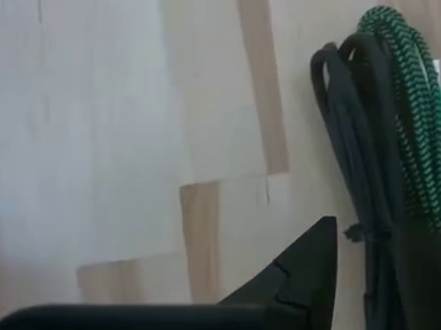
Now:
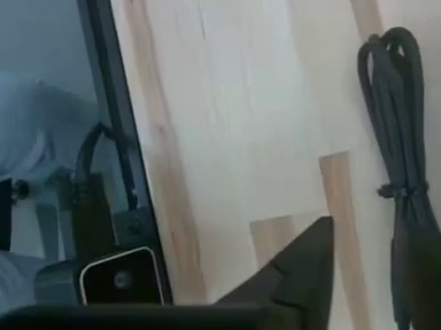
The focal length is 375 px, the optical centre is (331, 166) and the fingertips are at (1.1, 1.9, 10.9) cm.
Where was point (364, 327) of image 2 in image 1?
out of view
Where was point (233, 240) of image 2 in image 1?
[51, 289]
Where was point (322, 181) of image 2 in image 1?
[181, 216]
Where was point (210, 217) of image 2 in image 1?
[19, 257]
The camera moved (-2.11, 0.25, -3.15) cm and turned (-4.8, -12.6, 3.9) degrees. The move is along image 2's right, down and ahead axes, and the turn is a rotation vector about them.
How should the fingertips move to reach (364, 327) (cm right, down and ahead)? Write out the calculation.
Match in image 1: out of view, so can't triangulate
Depth ≈ 18.6 cm
Right of the camera = (x − centre x) × depth ÷ focal length = (364 − 331) × 18.6 ÷ 375 = 1.6 cm
Down from the camera = (y − centre y) × depth ÷ focal length = (327 − 166) × 18.6 ÷ 375 = 8.0 cm
From the fingertips = (right, down, depth) − fingertips = (1.6, 8.0, 18.6) − (1.1, 1.9, 10.9) = (0.5, 6.1, 7.7) cm
Would the fingertips close on that exact spot? no
